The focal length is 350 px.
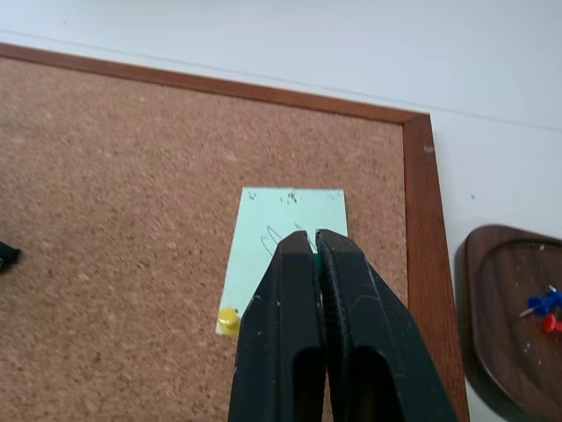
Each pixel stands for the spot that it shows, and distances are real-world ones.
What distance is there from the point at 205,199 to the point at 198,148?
1.63 inches

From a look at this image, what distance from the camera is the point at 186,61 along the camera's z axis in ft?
0.982

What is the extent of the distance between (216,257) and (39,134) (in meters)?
0.138

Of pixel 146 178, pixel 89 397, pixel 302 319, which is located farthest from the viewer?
pixel 146 178

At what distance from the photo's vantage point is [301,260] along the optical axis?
3.03 inches

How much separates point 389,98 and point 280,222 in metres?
0.171

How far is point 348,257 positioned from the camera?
7.8cm

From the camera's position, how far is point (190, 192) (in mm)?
174

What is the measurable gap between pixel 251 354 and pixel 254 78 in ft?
0.863

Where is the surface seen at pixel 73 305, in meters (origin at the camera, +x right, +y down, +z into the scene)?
(-0.077, 0.036, 0.130)

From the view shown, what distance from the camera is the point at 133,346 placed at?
12.1cm

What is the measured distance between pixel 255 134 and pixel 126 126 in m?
0.079

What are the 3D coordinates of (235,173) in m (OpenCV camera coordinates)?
(-0.022, -0.020, 0.185)

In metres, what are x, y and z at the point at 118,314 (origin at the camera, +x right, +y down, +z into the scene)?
(-0.059, 0.039, 0.129)

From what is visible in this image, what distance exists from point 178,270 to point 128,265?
0.021 metres

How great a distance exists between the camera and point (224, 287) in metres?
0.139

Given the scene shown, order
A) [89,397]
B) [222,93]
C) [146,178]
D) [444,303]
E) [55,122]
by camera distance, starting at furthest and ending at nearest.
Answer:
[222,93] → [55,122] → [146,178] → [444,303] → [89,397]

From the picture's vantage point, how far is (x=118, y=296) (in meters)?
0.134

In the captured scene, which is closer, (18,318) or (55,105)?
(18,318)

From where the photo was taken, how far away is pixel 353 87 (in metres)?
0.282

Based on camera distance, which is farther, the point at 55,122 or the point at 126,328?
the point at 55,122

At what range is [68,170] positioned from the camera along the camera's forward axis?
18.0 cm

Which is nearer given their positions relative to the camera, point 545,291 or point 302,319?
point 302,319
